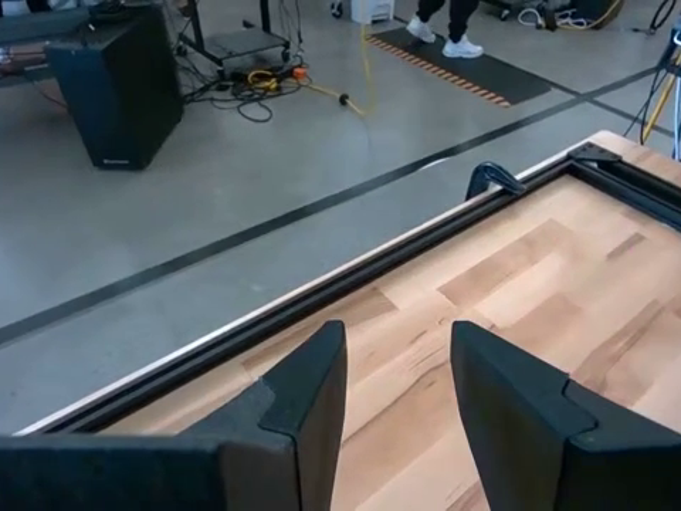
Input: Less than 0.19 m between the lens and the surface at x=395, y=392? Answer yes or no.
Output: no
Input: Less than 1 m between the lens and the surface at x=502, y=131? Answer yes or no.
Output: no
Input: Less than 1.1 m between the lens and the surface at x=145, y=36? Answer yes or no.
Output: no
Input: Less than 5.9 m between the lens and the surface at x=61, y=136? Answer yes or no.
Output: yes
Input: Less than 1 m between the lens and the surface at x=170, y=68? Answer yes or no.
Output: no
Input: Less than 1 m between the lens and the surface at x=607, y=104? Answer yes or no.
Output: no
